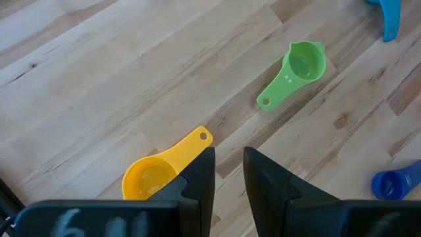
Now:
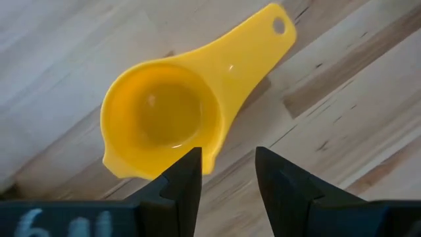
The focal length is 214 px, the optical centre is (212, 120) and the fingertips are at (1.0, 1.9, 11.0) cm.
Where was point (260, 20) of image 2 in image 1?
[194, 135]
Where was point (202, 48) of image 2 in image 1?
[168, 150]
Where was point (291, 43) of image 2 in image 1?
[210, 143]
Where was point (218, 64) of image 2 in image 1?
[175, 156]
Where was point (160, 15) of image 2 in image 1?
[149, 132]
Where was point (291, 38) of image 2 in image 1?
[210, 140]
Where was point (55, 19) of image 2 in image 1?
[100, 137]
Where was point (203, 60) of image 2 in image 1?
[169, 154]
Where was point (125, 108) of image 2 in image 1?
[133, 179]
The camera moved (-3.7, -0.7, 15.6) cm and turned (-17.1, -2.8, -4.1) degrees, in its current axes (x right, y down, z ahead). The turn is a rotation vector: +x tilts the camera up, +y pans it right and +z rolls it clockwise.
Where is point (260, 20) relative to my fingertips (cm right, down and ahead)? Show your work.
In image 1: (194, 135)
Lens distortion: small
Corrected for the turn = (194, 135) rotated by (17.1, 2.8, 4.1) degrees = (206, 69)
Disparity in x = 206 - 260 = -54 px
Pixels from centre = 206 - 212 = -6 px
Depth = (focal length * move right - pixels from centre * move ahead) / disparity = (214 * (-3.7) - (-6) * 15.6) / (-54) = (-791.8 - (-93.6)) / (-54) = -698.2 / (-54) = 12.9 cm
Right of the camera = (x - centre x) * depth / focal length = (260 - 212) * 12.9 / 214 = 2.9 cm
Down from the camera = (y - centre y) * depth / focal length = (20 - 120) * 12.9 / 214 = -6.0 cm
Offset = (right, down, depth) - fingertips = (2.9, -6.0, 12.9) - (1.0, 1.9, 11.0) = (1.9, -7.9, 1.9) cm
Is that point where the fingertips would close? no
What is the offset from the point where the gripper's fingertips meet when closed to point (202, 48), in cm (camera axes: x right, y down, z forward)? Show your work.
In image 1: (168, 150)
Lens distortion: small
Corrected for the turn = (168, 150) rotated by (17.1, 2.8, 4.1) degrees = (179, 83)
Disparity in y = 83 - 48 = 35 px
Pixels from centre = 83 - 120 = -37 px
Depth = (focal length * move down - pixels from centre * move ahead) / disparity = (214 * (-0.7) - (-37) * 15.6) / 35 = (-149.8 - (-577.2)) / 35 = 427.4 / 35 = 12.2 cm
Right of the camera = (x - centre x) * depth / focal length = (202 - 212) * 12.2 / 214 = -0.6 cm
Down from the camera = (y - centre y) * depth / focal length = (48 - 120) * 12.2 / 214 = -4.1 cm
Offset = (right, down, depth) - fingertips = (-0.6, -4.1, 12.2) - (1.0, 1.9, 11.0) = (-1.6, -6.0, 1.2) cm
Is that point where the fingertips would close? no
